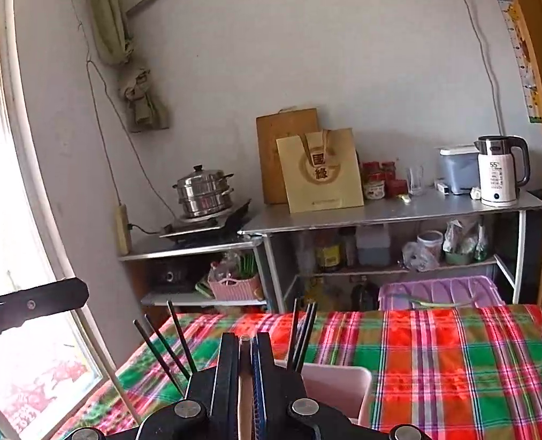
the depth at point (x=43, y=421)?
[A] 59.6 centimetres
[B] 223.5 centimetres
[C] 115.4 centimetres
C
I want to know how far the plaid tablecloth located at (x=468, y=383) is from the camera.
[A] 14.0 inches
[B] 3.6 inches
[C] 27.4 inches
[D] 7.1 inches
A
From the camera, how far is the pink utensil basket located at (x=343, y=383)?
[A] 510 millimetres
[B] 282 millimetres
B
